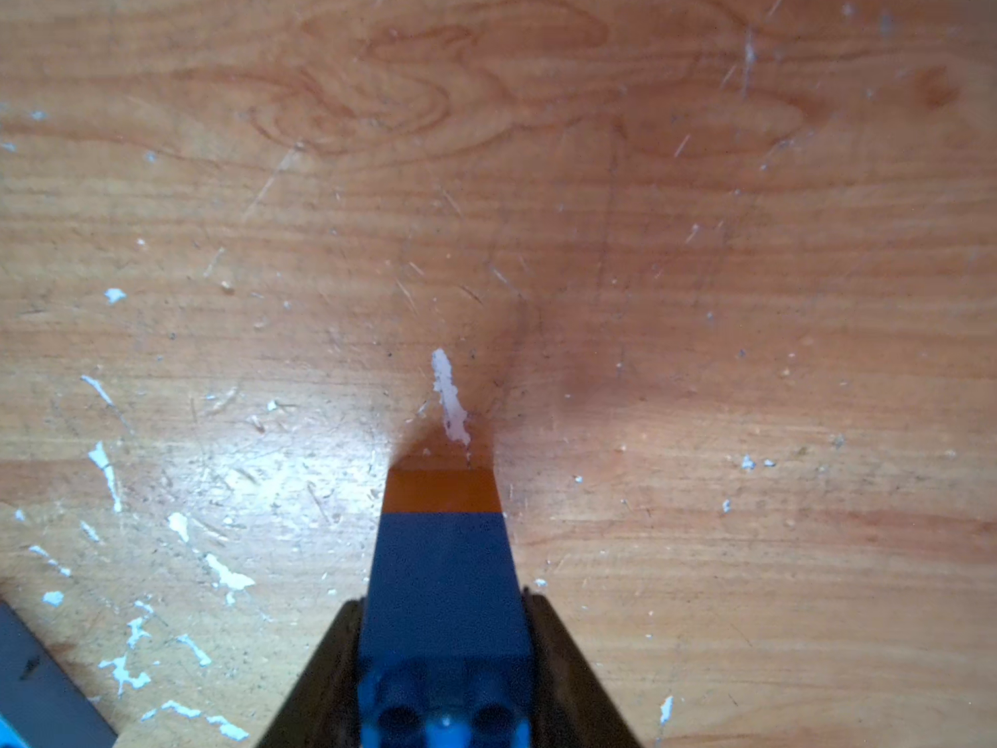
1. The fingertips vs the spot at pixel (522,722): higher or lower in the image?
higher
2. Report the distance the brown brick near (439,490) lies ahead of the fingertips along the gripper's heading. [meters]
approximately 0.034 m
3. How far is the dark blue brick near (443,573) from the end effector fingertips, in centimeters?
approximately 1.0 cm
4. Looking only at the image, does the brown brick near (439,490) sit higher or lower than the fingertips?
higher
